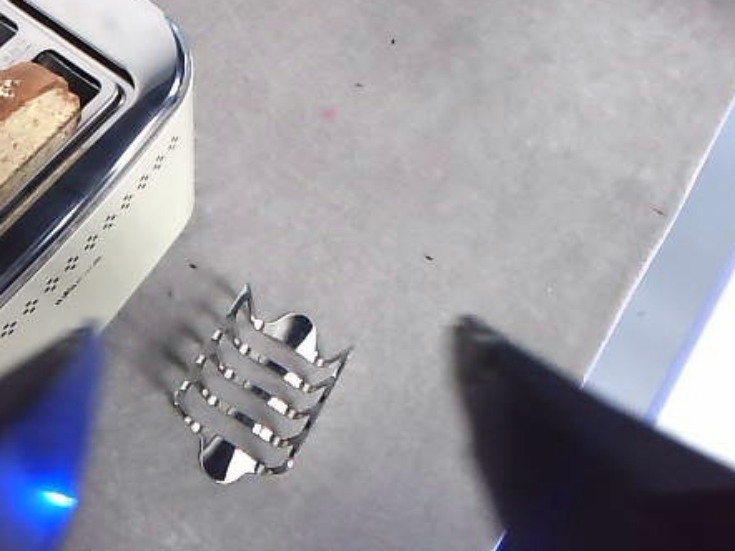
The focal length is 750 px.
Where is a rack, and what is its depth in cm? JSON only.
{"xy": [261, 383], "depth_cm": 48.7}
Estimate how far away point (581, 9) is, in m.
0.644
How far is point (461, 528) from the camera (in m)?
0.459
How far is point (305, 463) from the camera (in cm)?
46.8
